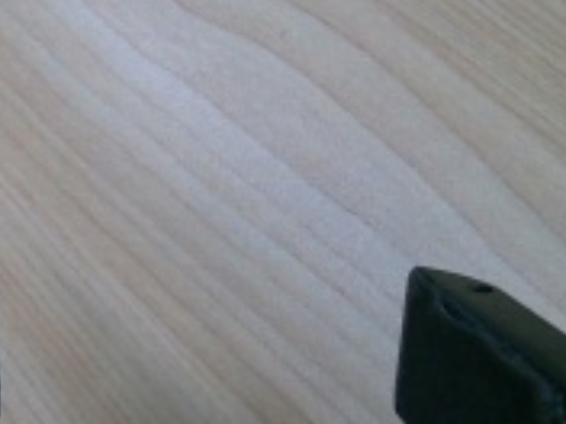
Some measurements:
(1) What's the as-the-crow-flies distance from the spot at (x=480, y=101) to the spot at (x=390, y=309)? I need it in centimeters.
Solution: 5.3 cm.
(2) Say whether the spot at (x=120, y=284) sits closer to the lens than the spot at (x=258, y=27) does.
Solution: Yes.
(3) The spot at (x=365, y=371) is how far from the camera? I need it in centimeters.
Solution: 14.0 cm.
